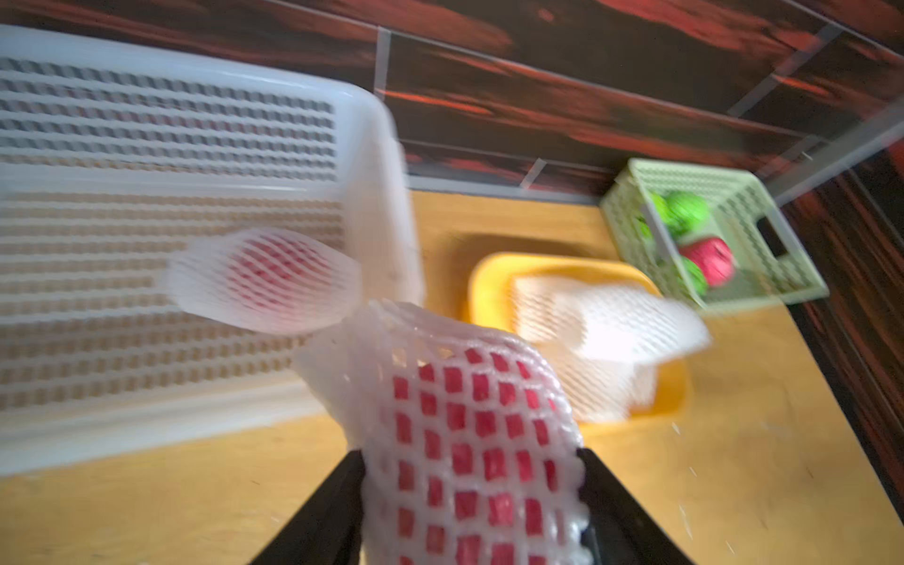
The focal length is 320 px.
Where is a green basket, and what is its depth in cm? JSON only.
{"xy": [770, 279], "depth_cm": 51.5}
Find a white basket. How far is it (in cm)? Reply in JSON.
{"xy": [158, 149], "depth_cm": 27.3}
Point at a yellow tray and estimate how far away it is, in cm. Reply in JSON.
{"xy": [494, 273], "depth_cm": 31.9}
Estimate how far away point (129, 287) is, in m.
0.26
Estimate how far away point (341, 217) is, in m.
0.34
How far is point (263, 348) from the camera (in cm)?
27.0
